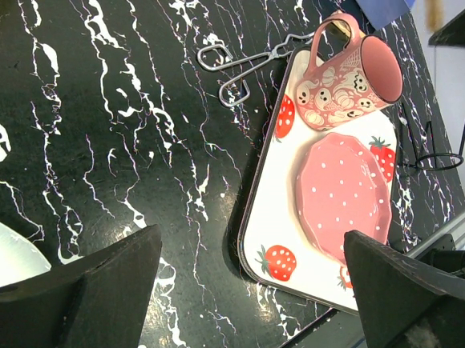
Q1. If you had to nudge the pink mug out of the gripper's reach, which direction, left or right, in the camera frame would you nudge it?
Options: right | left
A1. right

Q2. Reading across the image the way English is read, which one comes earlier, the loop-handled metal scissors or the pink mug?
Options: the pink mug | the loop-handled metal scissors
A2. the loop-handled metal scissors

